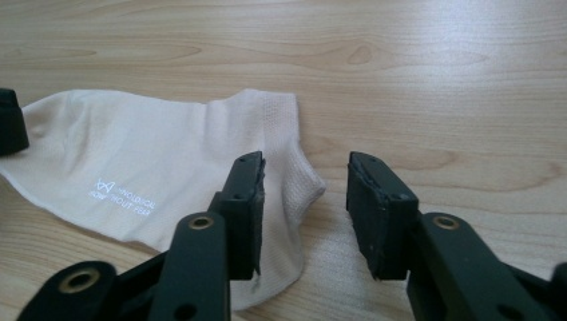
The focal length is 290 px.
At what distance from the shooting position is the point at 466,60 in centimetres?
13.8

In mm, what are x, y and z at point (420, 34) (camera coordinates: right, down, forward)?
(73, -67, 154)

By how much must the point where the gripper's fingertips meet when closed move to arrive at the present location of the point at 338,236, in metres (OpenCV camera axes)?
(0.012, 0.022, -0.002)

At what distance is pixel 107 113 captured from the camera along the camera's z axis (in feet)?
0.56

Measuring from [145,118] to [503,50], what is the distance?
188 mm

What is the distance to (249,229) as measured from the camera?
7.1cm

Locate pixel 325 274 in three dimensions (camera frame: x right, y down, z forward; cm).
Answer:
(1.5, 4.1, 10.4)

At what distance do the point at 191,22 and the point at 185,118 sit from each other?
0.326 ft

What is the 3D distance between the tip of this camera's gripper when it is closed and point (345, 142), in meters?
0.03

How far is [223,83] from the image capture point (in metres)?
0.17

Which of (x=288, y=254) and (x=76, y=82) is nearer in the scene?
(x=288, y=254)

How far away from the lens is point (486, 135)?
0.12m

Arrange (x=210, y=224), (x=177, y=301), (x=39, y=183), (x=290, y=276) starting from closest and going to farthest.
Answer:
(x=177, y=301) → (x=210, y=224) → (x=290, y=276) → (x=39, y=183)

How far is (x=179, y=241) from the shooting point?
0.06 m

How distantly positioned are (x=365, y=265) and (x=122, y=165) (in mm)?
126

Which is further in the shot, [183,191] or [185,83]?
[185,83]

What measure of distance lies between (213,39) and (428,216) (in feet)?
0.59

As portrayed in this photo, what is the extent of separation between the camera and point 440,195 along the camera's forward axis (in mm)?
109

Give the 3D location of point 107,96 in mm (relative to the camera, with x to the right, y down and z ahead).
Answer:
(-106, -38, 174)

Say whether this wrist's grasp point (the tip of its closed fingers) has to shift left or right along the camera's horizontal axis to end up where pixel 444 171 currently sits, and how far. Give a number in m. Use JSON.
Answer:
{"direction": "right", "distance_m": 0.054}

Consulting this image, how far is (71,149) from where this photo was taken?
0.536 feet

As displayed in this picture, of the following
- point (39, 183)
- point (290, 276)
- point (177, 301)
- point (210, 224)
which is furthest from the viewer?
point (39, 183)

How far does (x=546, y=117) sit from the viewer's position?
0.12 meters

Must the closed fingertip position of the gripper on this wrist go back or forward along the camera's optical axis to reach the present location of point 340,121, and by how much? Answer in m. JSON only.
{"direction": "forward", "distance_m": 0.025}

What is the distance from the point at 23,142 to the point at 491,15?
10.19 inches

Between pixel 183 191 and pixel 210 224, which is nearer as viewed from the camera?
pixel 210 224

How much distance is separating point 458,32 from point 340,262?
132 millimetres
